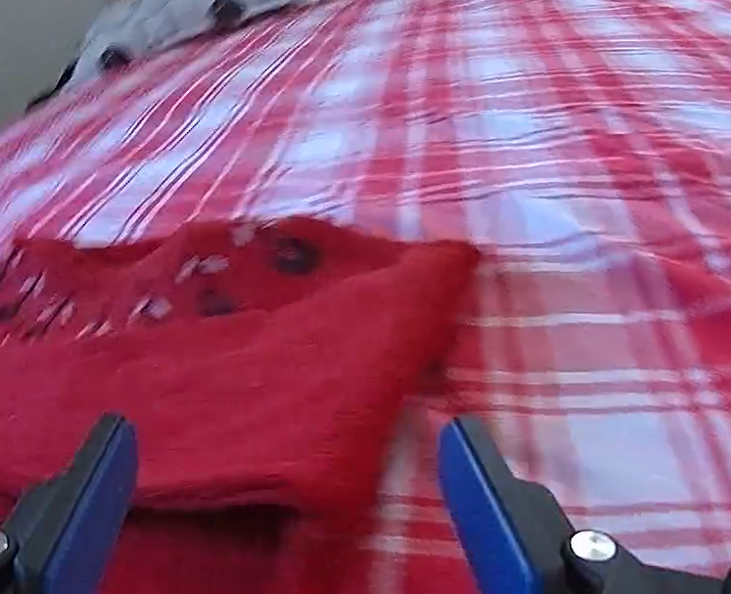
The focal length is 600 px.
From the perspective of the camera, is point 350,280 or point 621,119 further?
point 621,119

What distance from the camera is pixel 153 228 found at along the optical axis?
42.5 centimetres

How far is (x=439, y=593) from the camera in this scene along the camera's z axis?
163 millimetres

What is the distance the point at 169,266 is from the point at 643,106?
388mm

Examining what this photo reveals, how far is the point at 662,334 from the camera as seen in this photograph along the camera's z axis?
0.787ft

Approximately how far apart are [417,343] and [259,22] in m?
1.158

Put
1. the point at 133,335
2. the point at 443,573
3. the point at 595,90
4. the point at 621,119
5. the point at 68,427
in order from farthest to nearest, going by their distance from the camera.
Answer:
the point at 595,90 > the point at 621,119 > the point at 133,335 > the point at 68,427 > the point at 443,573

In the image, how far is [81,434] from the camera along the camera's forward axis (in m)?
0.238

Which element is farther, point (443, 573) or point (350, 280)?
point (350, 280)

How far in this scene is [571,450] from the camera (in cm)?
20.2

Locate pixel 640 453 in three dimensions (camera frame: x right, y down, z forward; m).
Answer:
(0.099, 0.055, 0.193)

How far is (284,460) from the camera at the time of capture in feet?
0.616

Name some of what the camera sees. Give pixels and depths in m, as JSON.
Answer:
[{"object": "sweater", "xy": [181, 388], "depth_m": 0.253}, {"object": "plaid bedspread", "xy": [719, 281], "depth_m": 0.252}]

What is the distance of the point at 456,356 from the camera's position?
25.7 centimetres

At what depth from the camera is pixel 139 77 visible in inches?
40.49

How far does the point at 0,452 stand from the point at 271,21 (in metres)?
1.144

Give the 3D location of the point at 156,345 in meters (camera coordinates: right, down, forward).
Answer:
(-0.104, 0.025, 0.288)

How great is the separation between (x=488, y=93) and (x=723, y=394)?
0.392 metres
